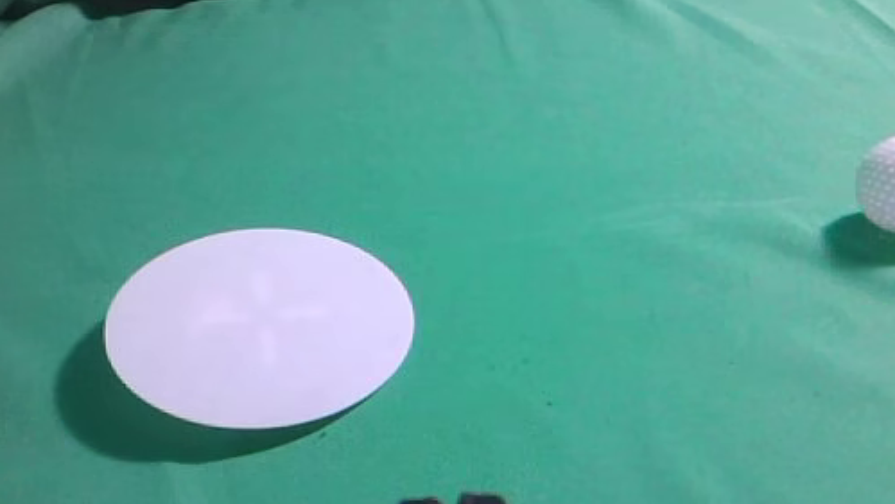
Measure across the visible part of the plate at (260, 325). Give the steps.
True span: about 11.7 cm
Edges: (104, 329), (413, 329)
Span in pixels = 413 - 104 = 309 px
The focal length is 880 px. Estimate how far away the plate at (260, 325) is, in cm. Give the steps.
Depth = focal length * true span / span in pixels = 880 * 11.7 / 309 = 33.3 cm
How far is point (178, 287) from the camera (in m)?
0.358
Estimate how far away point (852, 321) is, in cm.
33.1
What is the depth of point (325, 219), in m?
0.415
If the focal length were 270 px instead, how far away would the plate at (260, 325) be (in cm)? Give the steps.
Depth = focal length * true span / span in pixels = 270 * 11.7 / 309 = 10.2 cm
